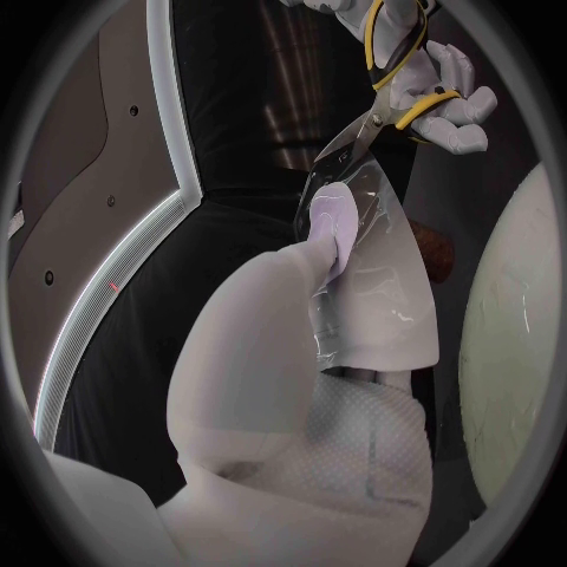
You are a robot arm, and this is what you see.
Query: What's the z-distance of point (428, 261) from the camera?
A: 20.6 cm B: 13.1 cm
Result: A
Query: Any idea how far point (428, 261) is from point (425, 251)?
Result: 1.6 cm
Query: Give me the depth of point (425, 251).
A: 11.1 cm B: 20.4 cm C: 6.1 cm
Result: B
